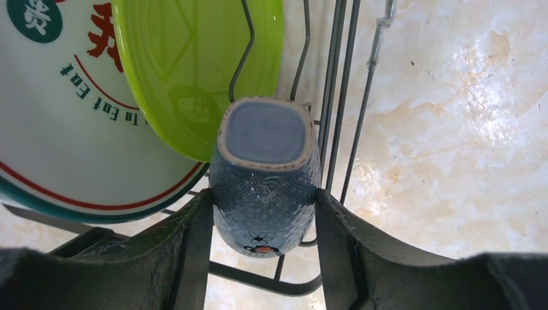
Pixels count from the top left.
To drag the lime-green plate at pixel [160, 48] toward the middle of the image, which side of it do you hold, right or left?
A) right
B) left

A) right

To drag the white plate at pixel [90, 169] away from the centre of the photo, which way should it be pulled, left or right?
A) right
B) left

B) left

